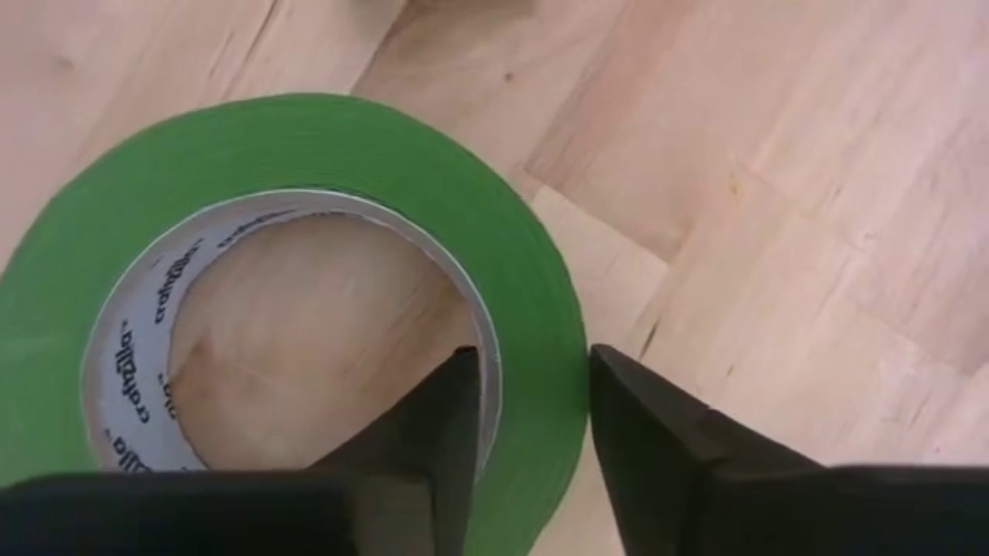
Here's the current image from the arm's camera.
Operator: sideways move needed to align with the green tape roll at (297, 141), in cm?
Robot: left by 4.9
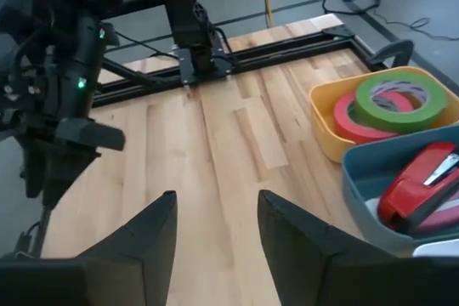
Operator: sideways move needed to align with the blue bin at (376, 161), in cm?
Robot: right by 27.4
